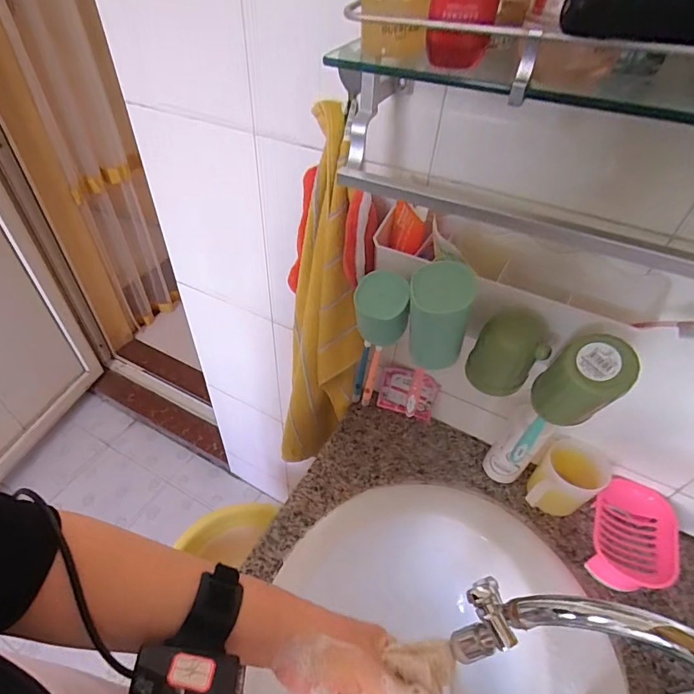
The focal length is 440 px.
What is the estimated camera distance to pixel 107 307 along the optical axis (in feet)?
5.472

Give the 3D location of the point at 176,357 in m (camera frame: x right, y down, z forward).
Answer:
(-0.733, 0.051, 1.818)

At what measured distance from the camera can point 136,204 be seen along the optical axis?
67.23 inches

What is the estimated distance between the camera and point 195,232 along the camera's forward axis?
101.4cm

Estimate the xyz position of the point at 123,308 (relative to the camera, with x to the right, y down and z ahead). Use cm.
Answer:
(-93.9, -15.5, 177.8)

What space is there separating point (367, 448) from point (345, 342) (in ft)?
0.630

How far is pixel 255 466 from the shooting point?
136.0 cm

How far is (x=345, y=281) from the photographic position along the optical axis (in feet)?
2.015

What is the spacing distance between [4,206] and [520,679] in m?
1.590

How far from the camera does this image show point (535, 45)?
1.047 ft

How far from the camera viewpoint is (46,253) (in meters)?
1.392

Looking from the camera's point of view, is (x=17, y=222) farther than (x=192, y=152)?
Yes

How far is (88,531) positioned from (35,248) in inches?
54.80

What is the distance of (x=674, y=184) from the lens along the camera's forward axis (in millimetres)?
450

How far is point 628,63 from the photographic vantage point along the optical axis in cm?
35.4

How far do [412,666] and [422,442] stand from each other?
0.457 metres

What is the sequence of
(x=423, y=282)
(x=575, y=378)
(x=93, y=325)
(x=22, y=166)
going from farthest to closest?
(x=93, y=325) > (x=22, y=166) > (x=423, y=282) > (x=575, y=378)

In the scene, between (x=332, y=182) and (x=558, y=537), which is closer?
(x=332, y=182)

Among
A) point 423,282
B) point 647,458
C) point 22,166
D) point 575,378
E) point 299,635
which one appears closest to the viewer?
point 299,635

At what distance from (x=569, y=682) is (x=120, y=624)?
0.535 meters

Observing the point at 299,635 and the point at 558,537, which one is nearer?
the point at 299,635

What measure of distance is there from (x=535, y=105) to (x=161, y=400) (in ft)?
5.155

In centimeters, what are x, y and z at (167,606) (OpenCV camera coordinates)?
(-13.3, 19.1, 29.2)
